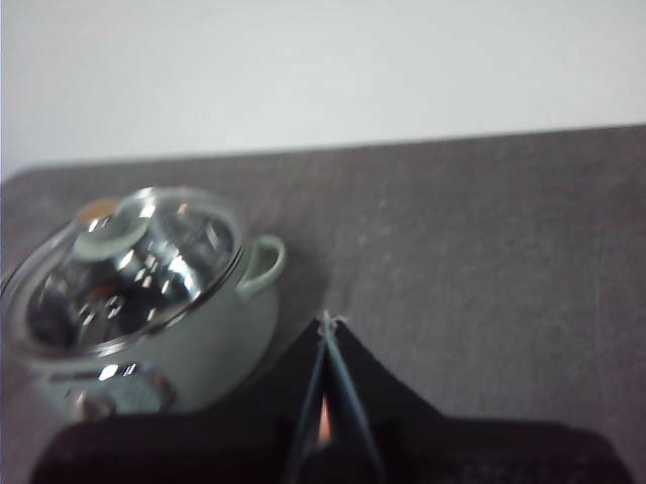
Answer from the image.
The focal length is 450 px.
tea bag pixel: not in frame
pixel of the pot: (152, 293)
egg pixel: egg not found
camera range gap the surface at (105, 169) over the surface at (196, 354): 543 mm
